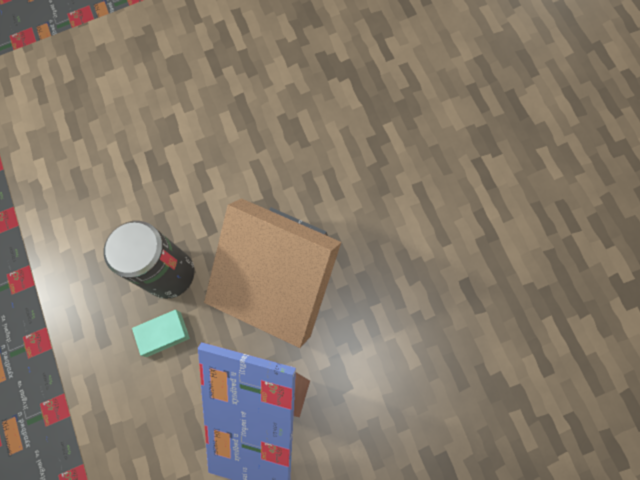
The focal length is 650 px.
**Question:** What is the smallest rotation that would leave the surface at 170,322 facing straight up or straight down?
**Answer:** Approximately 0 deg

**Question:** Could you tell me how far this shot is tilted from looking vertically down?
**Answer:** Approximately 19 deg

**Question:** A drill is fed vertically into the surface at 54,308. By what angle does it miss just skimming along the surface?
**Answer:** Approximately 90 deg

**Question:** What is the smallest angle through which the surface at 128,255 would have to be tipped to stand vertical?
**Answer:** Approximately 90 deg

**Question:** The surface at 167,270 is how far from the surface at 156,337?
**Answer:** Approximately 9.8 cm

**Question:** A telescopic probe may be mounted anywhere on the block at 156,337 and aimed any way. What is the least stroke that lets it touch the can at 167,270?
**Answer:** Approximately 2.0 cm

